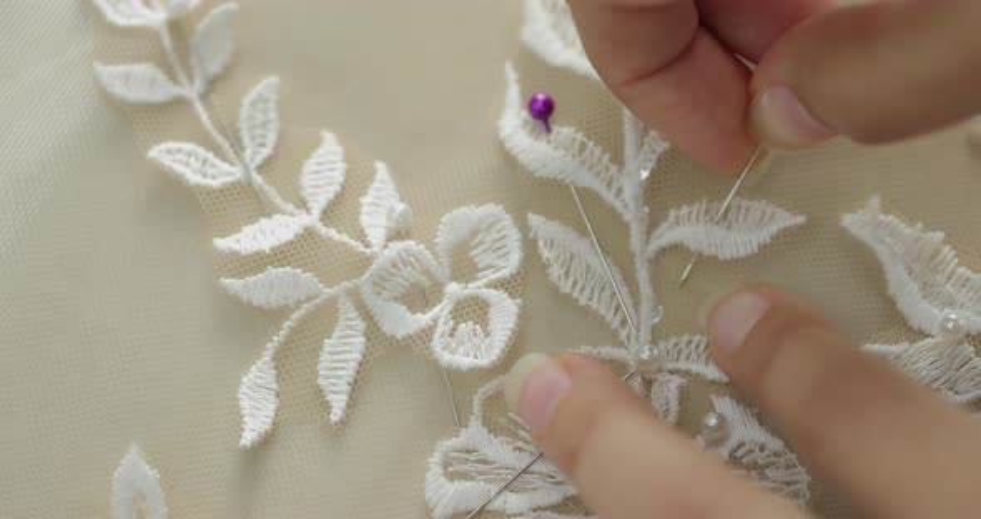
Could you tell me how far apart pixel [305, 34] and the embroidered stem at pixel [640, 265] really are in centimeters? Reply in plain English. distance from pixel [305, 34] to the embroidered stem at pixel [640, 265] is roughly 6cm
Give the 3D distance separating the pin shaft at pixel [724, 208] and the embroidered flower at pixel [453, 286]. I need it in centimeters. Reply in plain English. A string stretched from the pin shaft at pixel [724, 208] to the embroidered flower at pixel [453, 286] would measure 4cm.
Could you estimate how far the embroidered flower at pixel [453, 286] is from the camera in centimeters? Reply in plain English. The embroidered flower at pixel [453, 286] is at a depth of 21cm.
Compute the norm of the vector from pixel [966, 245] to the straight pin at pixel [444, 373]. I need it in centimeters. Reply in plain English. The estimated distance from the straight pin at pixel [444, 373] to pixel [966, 245] is 8cm.
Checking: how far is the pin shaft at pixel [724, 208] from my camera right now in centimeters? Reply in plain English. The range from the camera to the pin shaft at pixel [724, 208] is 21cm.
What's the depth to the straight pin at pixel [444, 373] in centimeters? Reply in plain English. The distance from the camera to the straight pin at pixel [444, 373] is 21cm.
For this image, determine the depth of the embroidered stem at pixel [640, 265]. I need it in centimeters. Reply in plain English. Measured from the camera, the embroidered stem at pixel [640, 265] is 21cm away.
